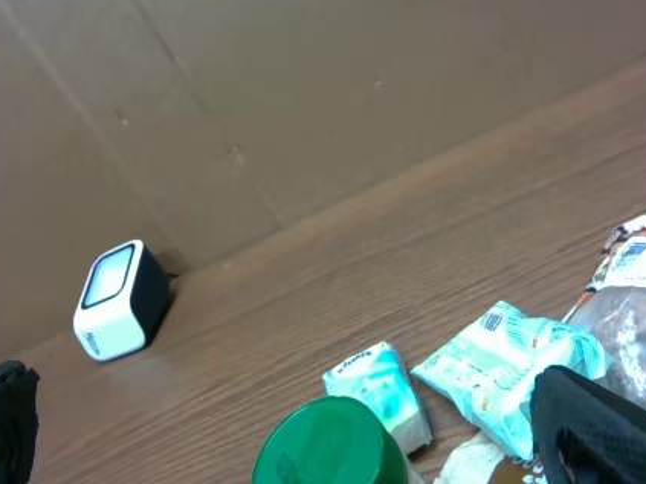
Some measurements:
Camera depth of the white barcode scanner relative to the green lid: farther.
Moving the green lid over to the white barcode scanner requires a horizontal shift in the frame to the left.
